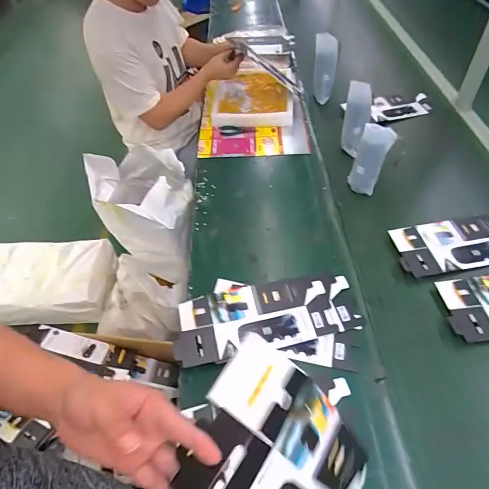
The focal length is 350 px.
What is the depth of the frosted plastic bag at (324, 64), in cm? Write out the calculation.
Edges: (327, 32), (323, 105)
Physical size ≈ 26.5 cm
Size in the image = √((327 - 323)² + (105 - 32)²) = 73 px
Distance from the camera = focal length × physical size / size in the image = 350 × 26.5 / 73 = 127.1 cm
